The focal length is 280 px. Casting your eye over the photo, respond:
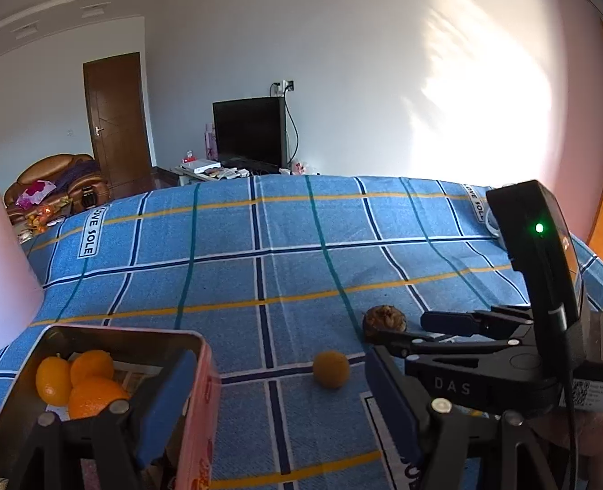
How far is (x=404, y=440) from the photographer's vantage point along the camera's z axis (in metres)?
0.063

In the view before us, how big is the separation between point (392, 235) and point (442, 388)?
269mm

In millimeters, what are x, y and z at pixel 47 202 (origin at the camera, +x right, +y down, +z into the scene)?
(-2570, -556, 1910)

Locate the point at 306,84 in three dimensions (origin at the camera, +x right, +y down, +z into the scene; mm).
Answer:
(45, -942, 1418)

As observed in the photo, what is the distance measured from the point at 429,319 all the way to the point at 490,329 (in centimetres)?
5.7

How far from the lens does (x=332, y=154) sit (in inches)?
58.76

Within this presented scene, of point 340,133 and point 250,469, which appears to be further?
point 340,133

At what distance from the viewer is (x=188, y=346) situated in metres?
0.159

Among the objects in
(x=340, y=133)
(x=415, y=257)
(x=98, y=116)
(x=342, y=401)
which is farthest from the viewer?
(x=98, y=116)

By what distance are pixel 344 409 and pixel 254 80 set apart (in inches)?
80.31

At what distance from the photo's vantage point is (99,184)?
241.3 cm

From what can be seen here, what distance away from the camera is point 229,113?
1745mm

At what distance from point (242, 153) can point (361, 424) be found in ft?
6.189

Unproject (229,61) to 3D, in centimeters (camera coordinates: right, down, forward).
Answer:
(-53.0, -149.3, 179.4)

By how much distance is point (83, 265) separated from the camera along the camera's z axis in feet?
0.914

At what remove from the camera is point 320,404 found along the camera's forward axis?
0.528ft

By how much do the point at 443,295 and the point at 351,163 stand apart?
1.266 metres

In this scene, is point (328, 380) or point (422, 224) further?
point (422, 224)

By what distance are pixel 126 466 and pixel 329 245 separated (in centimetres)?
30.8

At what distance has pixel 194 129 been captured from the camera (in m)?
2.548

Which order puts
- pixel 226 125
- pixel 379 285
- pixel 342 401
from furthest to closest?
pixel 226 125 > pixel 379 285 > pixel 342 401

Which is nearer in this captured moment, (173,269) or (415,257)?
(173,269)

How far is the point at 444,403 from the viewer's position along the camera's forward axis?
0.068 meters
